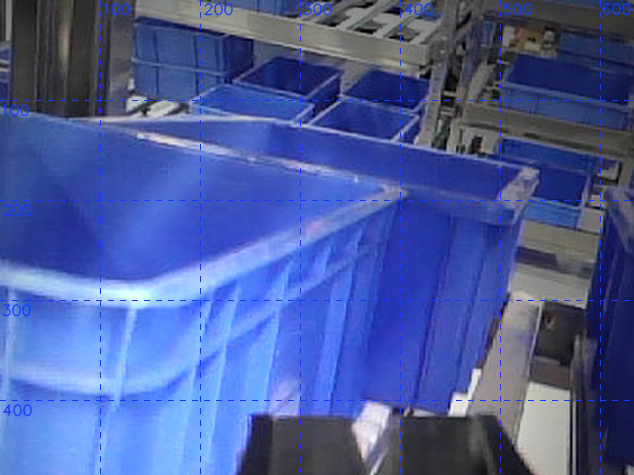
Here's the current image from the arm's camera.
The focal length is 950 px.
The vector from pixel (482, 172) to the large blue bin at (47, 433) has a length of 832 mm.
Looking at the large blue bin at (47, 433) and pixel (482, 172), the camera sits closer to the large blue bin at (47, 433).
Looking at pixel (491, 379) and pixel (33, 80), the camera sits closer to pixel (491, 379).
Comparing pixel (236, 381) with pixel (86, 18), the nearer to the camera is pixel (236, 381).
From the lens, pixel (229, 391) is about 410 mm away.
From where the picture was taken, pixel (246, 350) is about 420 mm away.
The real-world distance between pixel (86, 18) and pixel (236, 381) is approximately 673 mm.
